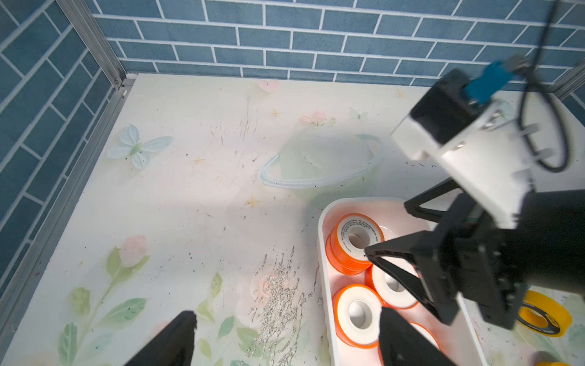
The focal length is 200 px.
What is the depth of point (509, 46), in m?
0.512
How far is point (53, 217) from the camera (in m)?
0.345
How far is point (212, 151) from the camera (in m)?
0.414
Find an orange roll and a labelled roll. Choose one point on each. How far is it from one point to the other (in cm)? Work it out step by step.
Orange roll: at (356, 233), depth ≈ 30.4 cm
Labelled roll: at (356, 300), depth ≈ 27.6 cm
Gap in the image plane ≈ 8.0 cm
Depth gap = 30.4 - 27.6 = 2.8 cm
Straight-line distance = √(gap in the image plane² + depth gap²) = √(8.0² + 2.8²) = 8.5 cm
